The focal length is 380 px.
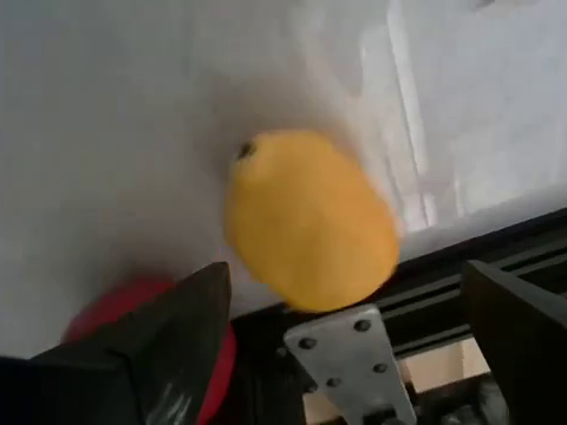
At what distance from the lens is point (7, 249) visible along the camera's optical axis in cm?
16.8

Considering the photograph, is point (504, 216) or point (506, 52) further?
point (504, 216)

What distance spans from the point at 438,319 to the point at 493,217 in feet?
0.236

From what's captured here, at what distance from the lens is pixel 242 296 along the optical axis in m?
0.207

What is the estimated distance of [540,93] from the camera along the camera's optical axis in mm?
146

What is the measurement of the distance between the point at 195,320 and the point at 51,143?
0.097m

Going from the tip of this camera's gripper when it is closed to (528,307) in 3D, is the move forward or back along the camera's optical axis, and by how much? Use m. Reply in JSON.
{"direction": "back", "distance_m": 0.035}

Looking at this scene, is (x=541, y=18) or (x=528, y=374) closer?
(x=528, y=374)

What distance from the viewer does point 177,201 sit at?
0.162 metres

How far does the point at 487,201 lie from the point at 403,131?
2.61 inches

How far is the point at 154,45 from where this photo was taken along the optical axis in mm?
122

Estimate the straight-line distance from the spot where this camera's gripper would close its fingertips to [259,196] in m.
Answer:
0.036

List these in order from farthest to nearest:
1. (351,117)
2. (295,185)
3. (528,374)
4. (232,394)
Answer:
(232,394) → (351,117) → (295,185) → (528,374)

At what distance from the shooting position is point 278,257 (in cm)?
12.2

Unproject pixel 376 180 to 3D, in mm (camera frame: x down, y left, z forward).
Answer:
(-14, -41, 165)

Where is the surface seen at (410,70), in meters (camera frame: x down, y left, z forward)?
(-0.051, -0.046, 0.135)

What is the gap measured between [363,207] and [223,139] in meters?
0.058

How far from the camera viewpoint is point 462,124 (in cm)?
15.1

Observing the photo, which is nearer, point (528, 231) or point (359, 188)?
point (359, 188)

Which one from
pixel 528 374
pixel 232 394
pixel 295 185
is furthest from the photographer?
pixel 232 394

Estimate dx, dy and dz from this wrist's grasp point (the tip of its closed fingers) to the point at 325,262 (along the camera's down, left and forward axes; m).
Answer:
(-0.003, 0.005, 0.015)

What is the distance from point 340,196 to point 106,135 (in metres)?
0.086

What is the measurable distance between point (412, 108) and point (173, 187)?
10.0 cm

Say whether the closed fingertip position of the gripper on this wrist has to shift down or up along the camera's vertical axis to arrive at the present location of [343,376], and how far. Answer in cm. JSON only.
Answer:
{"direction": "down", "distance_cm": 8.4}

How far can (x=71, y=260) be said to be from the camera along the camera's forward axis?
17.7 centimetres

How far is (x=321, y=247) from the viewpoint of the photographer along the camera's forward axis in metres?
0.122

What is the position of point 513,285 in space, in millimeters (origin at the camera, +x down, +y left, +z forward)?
(17, -53, 83)
